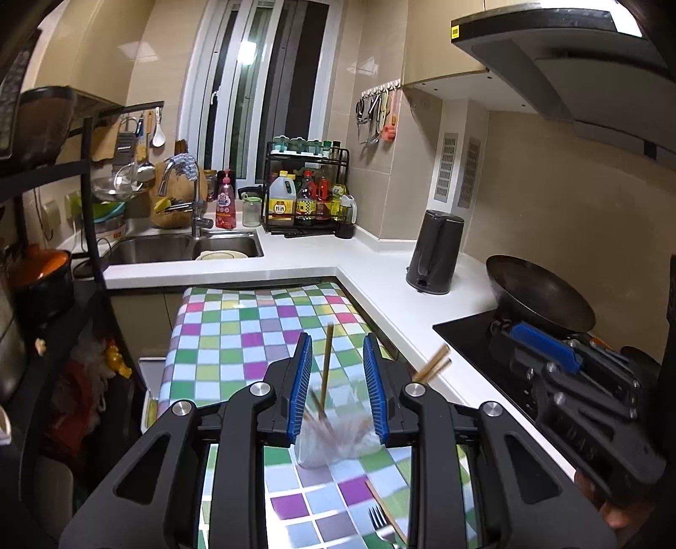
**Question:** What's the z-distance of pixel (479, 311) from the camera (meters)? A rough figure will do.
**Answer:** 0.72 m

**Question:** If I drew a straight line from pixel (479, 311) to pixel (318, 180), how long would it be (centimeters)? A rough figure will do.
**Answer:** 94 cm

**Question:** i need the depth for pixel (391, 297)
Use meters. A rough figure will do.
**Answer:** 0.74 m

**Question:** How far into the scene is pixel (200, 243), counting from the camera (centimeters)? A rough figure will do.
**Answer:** 105 cm

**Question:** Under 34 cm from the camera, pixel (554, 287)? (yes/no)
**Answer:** No

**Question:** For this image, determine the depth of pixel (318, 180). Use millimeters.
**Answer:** 1221 mm

